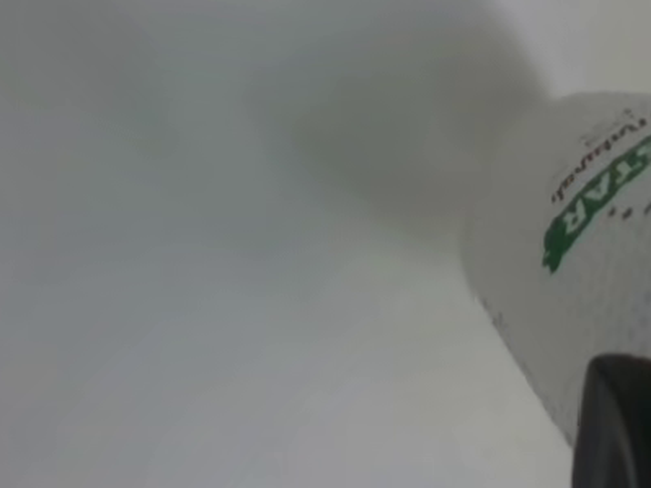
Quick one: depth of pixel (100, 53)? approx. 24.6 centimeters
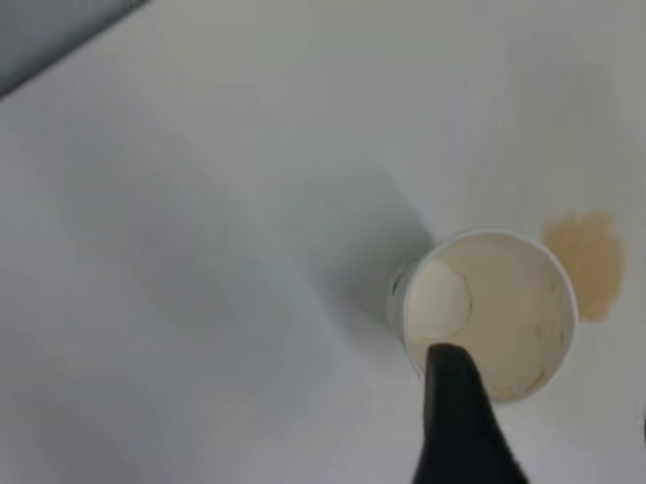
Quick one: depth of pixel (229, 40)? approx. 40.3 centimeters
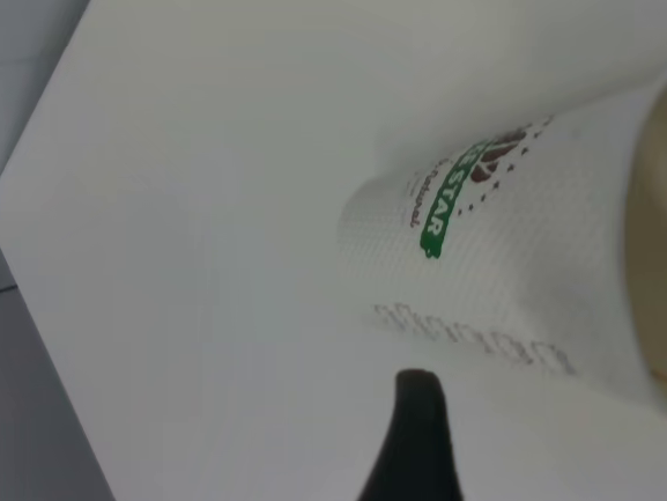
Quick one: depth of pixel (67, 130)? approx. 46.9 centimeters
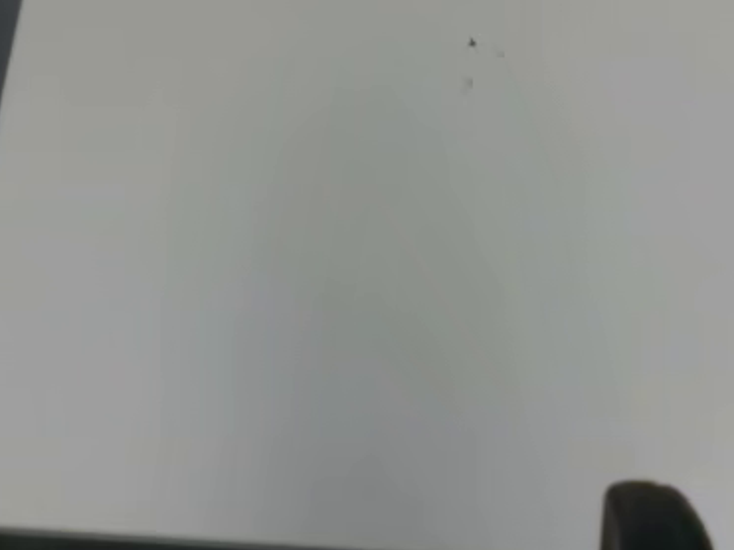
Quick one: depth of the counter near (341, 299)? approx. 50.9 centimeters
